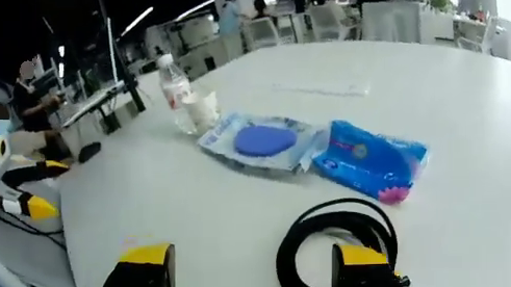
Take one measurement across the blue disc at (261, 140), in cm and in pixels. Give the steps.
Physical span ≈ 10.1 cm
Edge pixels: (234, 140), (296, 140)
Span in pixels = 296 - 234 = 62 px
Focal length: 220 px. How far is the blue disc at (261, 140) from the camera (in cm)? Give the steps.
Depth = focal length * physical span / span in pixels = 220 * 10.1 / 62 = 35.8 cm
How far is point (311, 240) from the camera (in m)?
0.193
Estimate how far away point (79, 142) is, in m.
1.586
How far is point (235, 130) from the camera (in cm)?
40.6
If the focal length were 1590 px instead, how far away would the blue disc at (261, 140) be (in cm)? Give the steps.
Depth = focal length * physical span / span in pixels = 1590 * 10.1 / 62 = 259.0 cm
